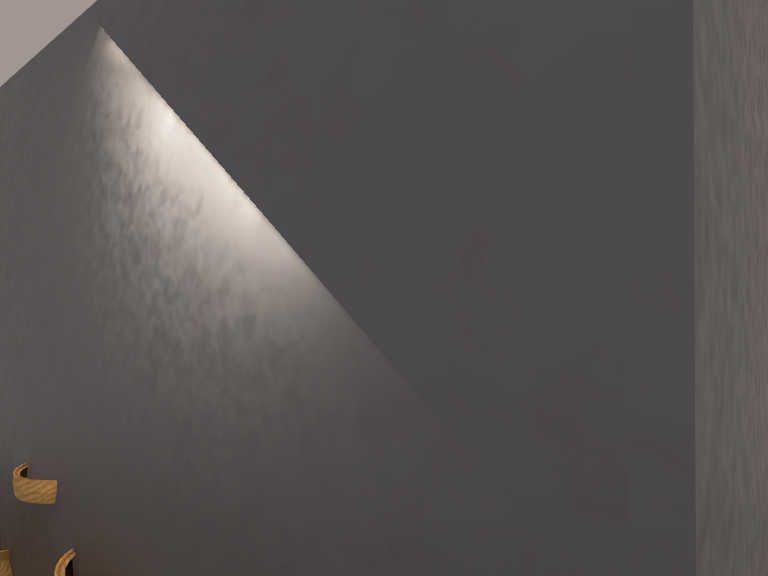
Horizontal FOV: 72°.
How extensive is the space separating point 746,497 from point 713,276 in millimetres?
552

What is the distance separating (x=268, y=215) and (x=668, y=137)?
860 mm

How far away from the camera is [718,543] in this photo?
78.7 centimetres

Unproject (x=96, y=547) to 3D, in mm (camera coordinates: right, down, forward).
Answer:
(-969, 874, 1776)

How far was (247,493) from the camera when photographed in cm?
125.5

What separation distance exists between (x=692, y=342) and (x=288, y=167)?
89.3cm

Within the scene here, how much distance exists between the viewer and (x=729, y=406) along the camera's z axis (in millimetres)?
889

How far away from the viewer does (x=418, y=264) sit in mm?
962

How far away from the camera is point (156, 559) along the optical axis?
1.515 meters

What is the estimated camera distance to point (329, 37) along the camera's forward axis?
115.1cm

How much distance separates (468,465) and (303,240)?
1.943ft

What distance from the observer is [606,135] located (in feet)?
2.481

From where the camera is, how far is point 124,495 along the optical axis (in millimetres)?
1664

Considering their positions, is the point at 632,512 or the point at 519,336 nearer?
the point at 632,512

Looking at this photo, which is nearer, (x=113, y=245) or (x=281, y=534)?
(x=281, y=534)

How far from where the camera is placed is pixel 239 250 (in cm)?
132.8

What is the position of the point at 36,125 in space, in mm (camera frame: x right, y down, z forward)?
(-1595, -746, 2419)

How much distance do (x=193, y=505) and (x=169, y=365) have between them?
0.392 meters

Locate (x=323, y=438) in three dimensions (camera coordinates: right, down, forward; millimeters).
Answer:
(-126, 314, 1098)

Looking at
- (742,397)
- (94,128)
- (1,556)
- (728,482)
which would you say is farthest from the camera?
(1,556)

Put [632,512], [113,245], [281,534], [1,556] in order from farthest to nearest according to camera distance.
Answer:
[1,556], [113,245], [281,534], [632,512]

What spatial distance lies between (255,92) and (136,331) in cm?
85.4

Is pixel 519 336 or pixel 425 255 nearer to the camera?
pixel 519 336
